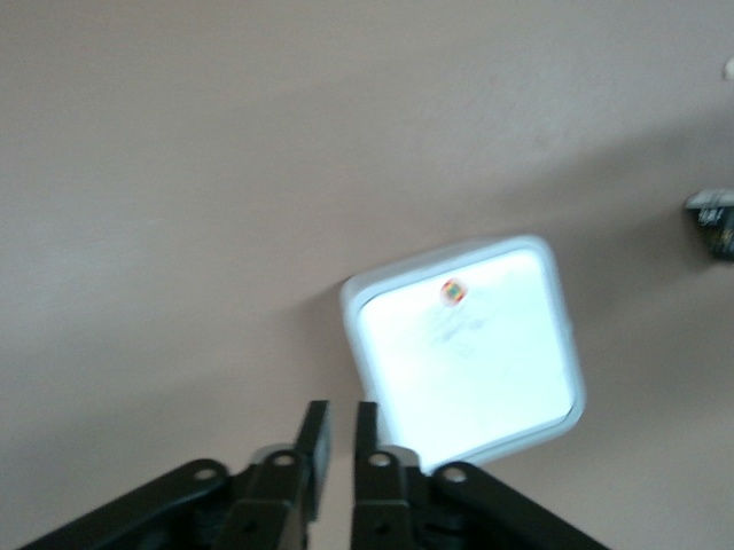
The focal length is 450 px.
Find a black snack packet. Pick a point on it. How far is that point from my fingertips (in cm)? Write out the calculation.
Where the fingertips would meet: pixel (342, 447), depth: about 16.4 cm
Black snack packet: pixel (709, 206), depth: about 42.4 cm
Forward = object depth - fingertip depth = 42.4 - 16.4 = 26.0 cm
Right of the fingertips: about 33.7 cm
Down from the fingertips: about -13.3 cm
Total distance = sqrt(forward^2 + right^2 + down^2) = sqrt(26.0^2 + 33.7^2 + (-13.3)^2) = 44.6 cm
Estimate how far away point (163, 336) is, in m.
0.394
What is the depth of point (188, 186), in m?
0.381
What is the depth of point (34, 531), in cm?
40.1
